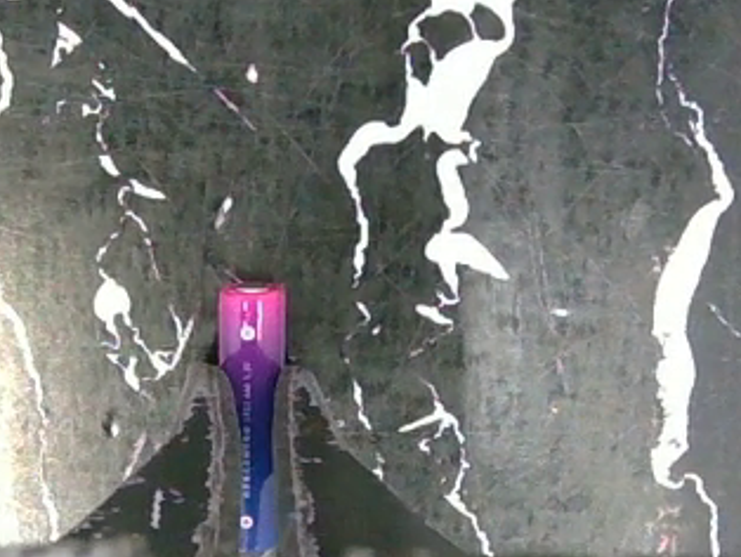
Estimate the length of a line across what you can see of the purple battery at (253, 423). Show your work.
Actual span ≈ 4.3 cm
Endpoints: (253, 286), (253, 551)
Span in the image = 551 - 286 = 265 px
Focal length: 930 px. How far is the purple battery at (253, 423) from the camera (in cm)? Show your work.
Depth = focal length × actual span / span in the image = 930 × 4.3 / 265 = 15.1 cm
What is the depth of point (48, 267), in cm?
15.0
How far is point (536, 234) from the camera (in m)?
0.149
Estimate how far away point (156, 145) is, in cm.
14.7
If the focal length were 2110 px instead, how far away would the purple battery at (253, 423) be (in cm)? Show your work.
Depth = focal length × actual span / span in the image = 2110 × 4.3 / 265 = 34.2 cm
